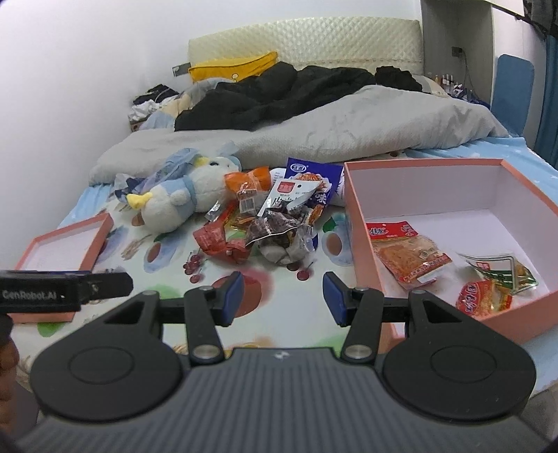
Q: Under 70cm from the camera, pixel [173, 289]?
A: yes
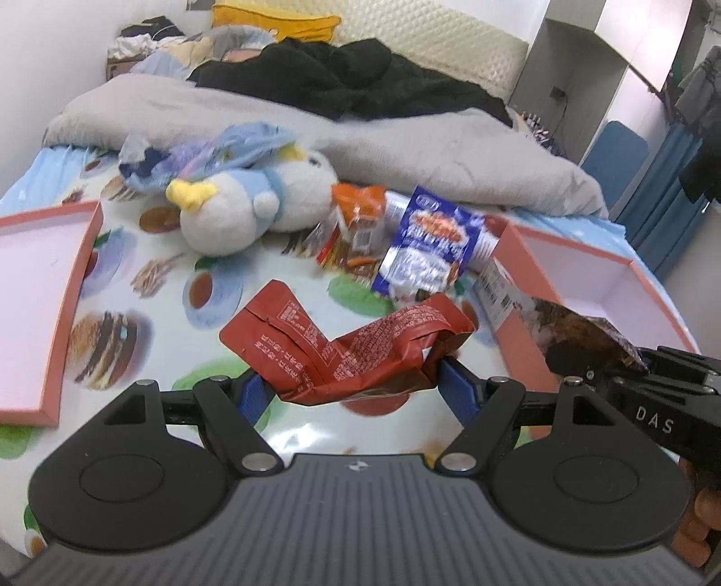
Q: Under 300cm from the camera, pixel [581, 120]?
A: yes
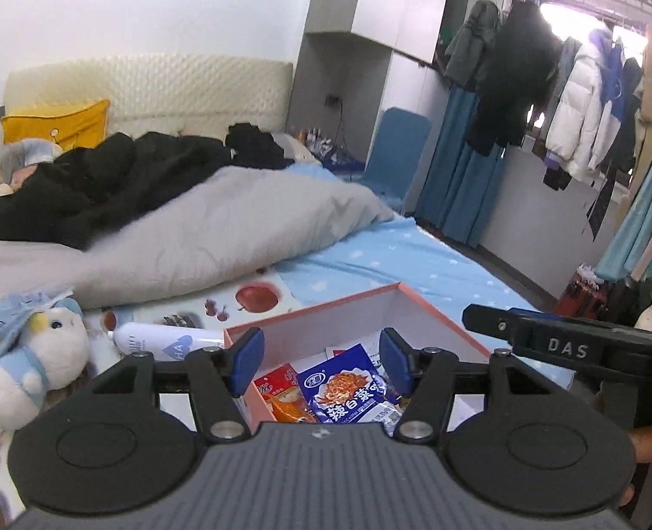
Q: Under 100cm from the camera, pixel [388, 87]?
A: no
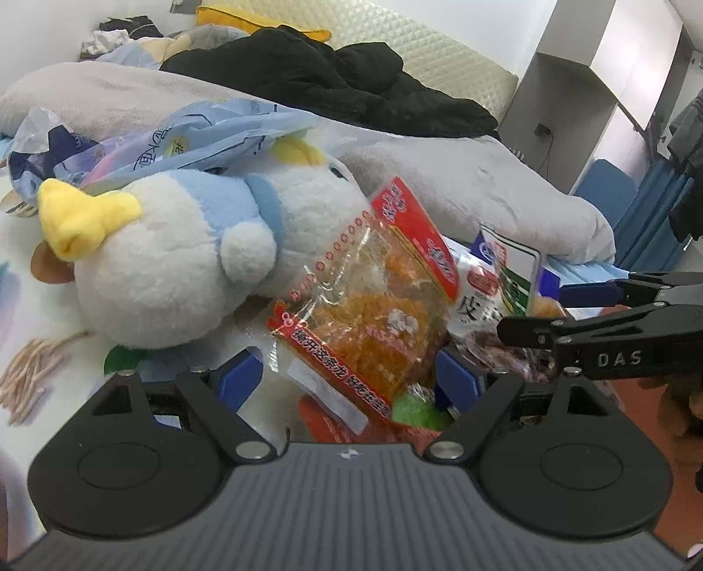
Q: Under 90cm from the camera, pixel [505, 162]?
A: yes
